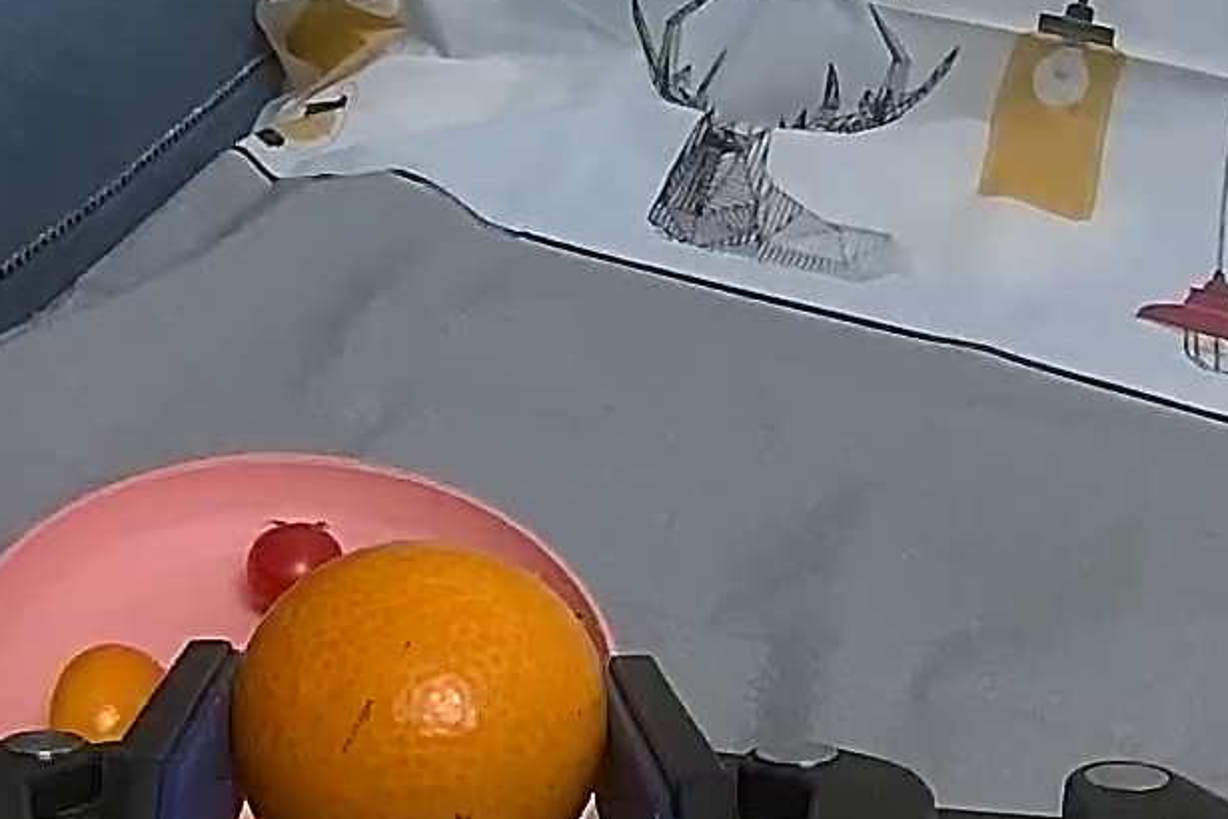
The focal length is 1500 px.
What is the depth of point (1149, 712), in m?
0.431
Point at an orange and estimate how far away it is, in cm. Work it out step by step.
Position in the image: (420, 724)
Edges: (234, 731), (604, 731)
Size in pixels = 604 - 234 = 370 px
Physical size ≈ 3.2 cm
Depth = focal length * physical size / size in pixels = 1500 * 3.2 / 370 = 13.0 cm
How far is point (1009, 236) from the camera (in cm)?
66.9
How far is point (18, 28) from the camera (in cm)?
57.1
